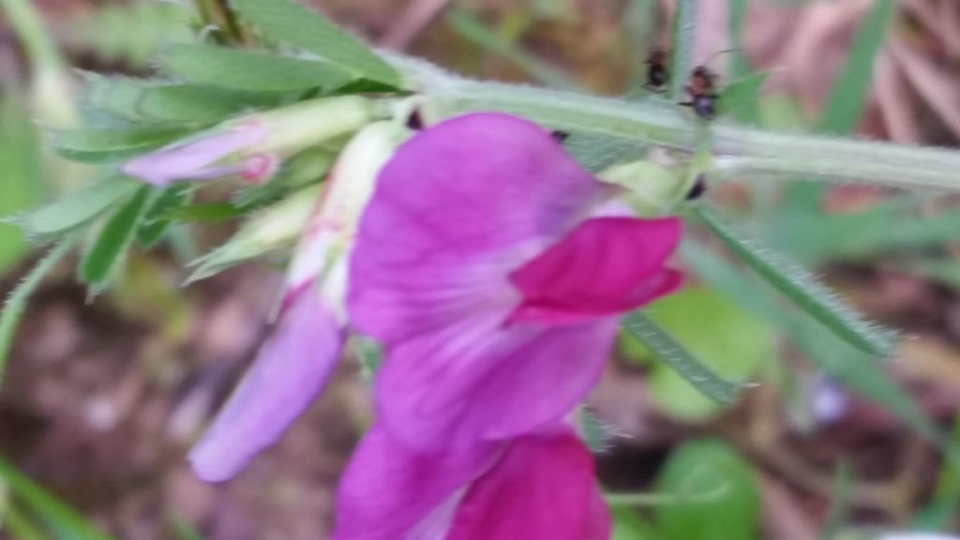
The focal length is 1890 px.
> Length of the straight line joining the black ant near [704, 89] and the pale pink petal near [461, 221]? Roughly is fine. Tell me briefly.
Best guess: 2cm.
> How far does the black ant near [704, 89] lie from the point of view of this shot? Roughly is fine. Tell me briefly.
Somewhere near 11cm.
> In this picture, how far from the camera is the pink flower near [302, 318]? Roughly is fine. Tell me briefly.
About 10cm from the camera.
